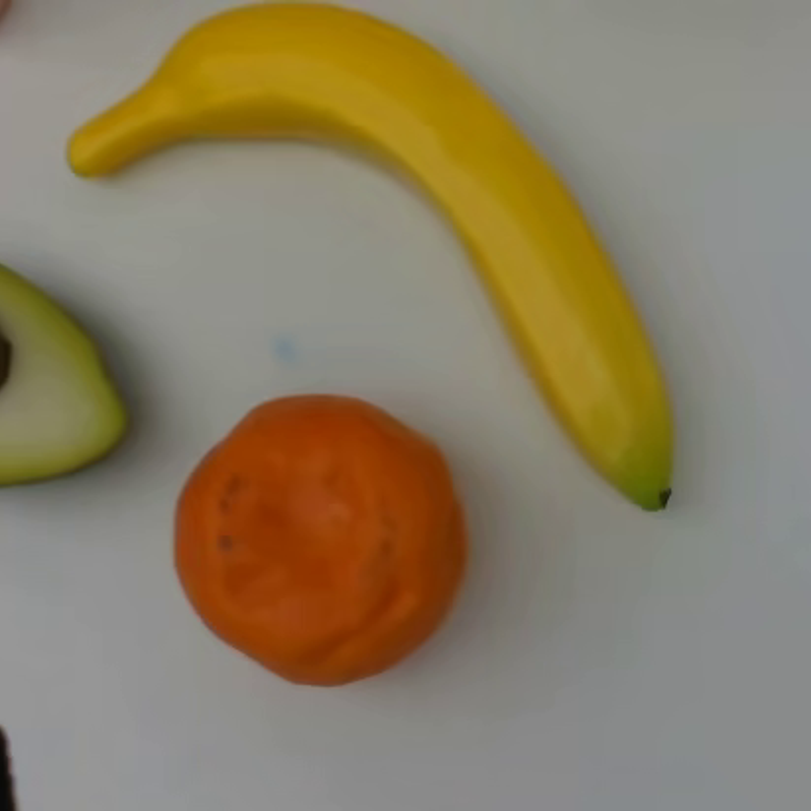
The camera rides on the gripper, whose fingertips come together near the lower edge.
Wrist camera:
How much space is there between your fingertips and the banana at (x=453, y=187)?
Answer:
8.9in
